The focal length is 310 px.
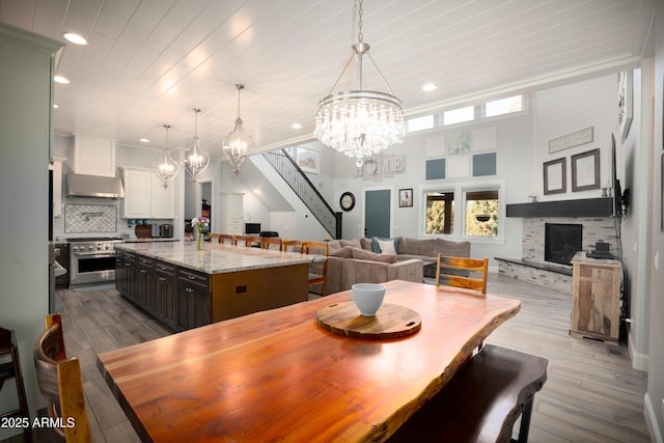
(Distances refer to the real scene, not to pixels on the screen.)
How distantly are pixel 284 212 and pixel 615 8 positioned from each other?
810cm

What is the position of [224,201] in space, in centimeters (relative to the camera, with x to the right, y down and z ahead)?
(-303, -56, 867)

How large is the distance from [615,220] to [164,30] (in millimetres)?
6470

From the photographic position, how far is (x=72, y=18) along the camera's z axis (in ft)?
7.78

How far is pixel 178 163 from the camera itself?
6828 mm

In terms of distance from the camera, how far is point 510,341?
10.9ft

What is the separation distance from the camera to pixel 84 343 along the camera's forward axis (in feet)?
10.5

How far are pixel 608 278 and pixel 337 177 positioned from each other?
29.0 feet

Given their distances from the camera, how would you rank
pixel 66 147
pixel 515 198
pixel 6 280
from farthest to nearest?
1. pixel 515 198
2. pixel 66 147
3. pixel 6 280

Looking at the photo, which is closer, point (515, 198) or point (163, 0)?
point (163, 0)

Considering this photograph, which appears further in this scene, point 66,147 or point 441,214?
point 441,214

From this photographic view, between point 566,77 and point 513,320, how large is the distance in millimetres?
2922

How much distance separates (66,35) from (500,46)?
371 centimetres

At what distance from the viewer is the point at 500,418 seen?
129 cm

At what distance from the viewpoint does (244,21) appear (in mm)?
2395

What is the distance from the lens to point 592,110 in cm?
558

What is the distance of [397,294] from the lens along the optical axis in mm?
2131

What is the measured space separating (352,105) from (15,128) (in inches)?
87.4

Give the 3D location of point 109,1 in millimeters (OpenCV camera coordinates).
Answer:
(-1584, -1566, 2186)

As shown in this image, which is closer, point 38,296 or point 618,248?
point 38,296

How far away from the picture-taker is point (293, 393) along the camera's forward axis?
0.89m

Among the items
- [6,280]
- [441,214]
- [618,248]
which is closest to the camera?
[6,280]

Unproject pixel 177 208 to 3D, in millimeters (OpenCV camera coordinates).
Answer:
(-3434, -301, 6844)
